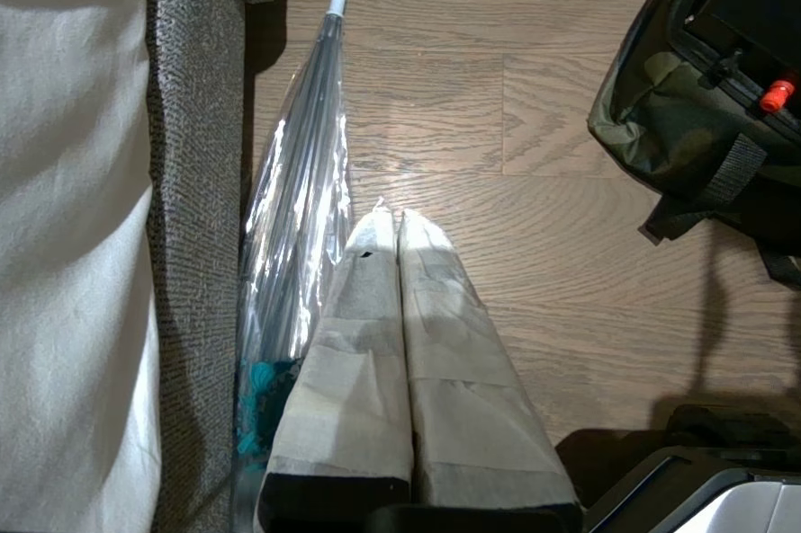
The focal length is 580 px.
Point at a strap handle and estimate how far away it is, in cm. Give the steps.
Pixel: (676, 215)
Endpoints: (650, 236), (761, 147)
Span in pixels = √((761 - 650)² + (236 - 147)²) = 142 px
Physical span ≈ 14.2 cm
Distance = focal length · physical span / span in pixels = 580 · 14.2 / 142 = 58.0 cm
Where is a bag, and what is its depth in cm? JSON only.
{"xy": [752, 167], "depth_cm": 49.7}
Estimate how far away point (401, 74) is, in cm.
63.2
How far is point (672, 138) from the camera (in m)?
0.555
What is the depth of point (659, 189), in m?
0.610
